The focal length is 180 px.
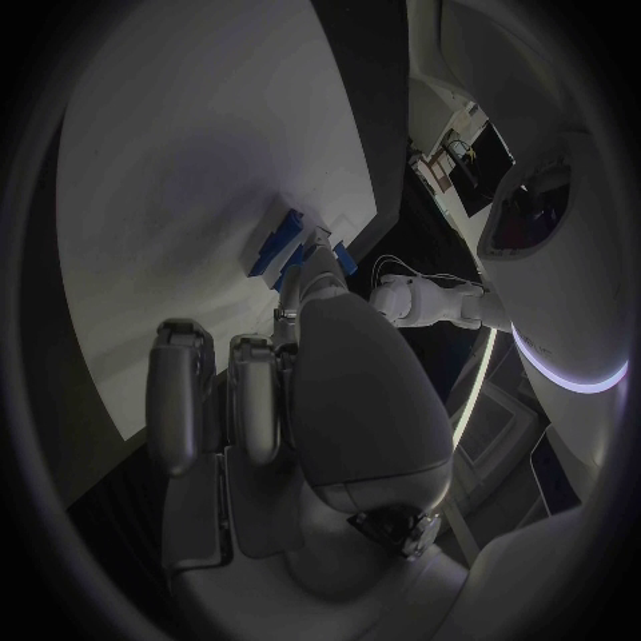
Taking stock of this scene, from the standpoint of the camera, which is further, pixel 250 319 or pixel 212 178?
pixel 250 319

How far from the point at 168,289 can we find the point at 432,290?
1.830 feet

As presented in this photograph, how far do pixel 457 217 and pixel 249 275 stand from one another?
3.421m

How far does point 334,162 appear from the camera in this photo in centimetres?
12.4

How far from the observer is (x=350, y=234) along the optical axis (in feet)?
0.995

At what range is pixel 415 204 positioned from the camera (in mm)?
1214

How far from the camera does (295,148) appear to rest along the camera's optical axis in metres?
0.089

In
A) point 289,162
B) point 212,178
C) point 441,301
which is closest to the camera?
point 212,178

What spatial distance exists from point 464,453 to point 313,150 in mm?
2948

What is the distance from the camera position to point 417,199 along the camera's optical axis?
1.242 meters

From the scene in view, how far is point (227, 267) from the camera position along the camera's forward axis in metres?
0.126

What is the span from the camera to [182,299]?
4.19 inches

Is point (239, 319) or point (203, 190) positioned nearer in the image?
point (203, 190)

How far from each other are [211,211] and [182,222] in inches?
0.65

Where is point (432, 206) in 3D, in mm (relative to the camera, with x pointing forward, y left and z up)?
(1283, -1031, 808)

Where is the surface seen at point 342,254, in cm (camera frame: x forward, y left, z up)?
(26.3, -4.0, 7.9)

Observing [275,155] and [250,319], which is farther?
[250,319]

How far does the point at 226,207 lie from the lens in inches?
3.37

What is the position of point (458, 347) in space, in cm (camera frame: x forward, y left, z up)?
(105.9, -103.6, -16.5)

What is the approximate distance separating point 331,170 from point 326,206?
41 millimetres

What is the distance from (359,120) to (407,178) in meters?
1.645

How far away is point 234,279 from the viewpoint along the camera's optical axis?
0.145m

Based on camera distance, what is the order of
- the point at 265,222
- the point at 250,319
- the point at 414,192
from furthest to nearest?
1. the point at 414,192
2. the point at 250,319
3. the point at 265,222
